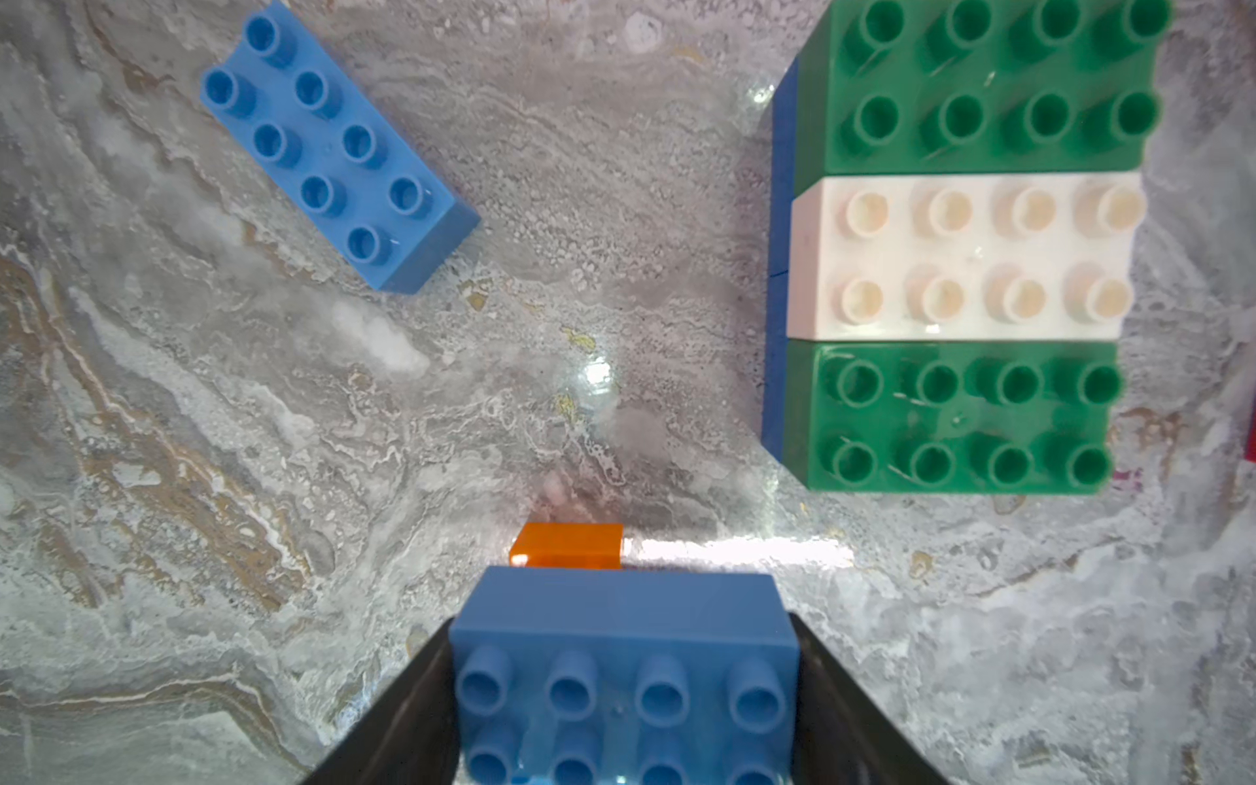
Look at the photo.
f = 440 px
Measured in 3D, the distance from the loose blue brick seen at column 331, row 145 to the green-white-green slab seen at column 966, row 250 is 15cm.
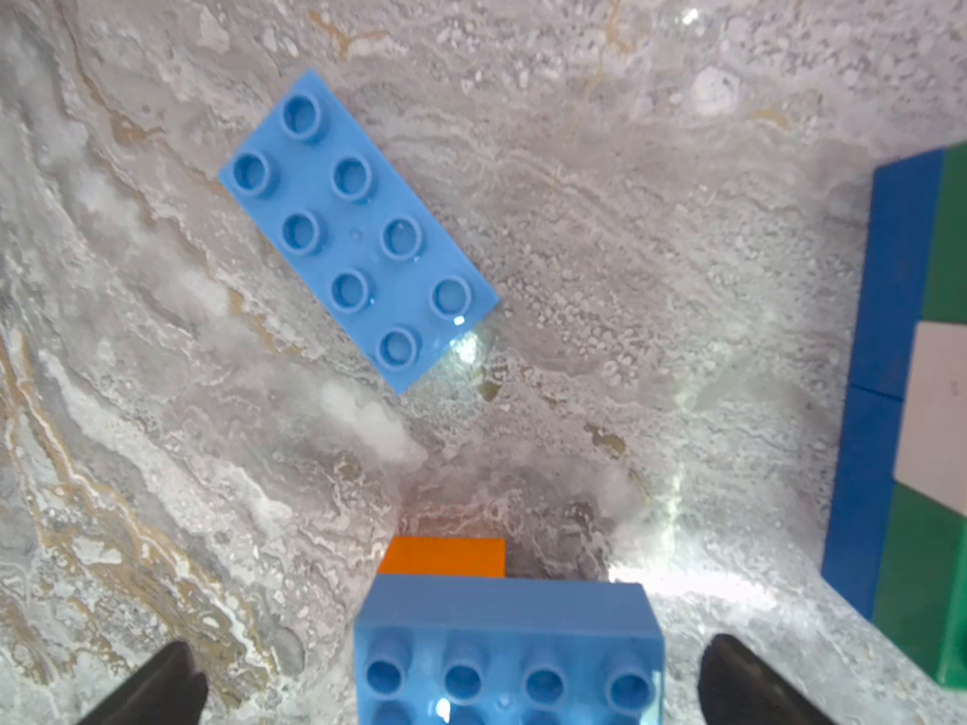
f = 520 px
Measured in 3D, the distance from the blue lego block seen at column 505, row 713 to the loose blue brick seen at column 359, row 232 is 10cm.
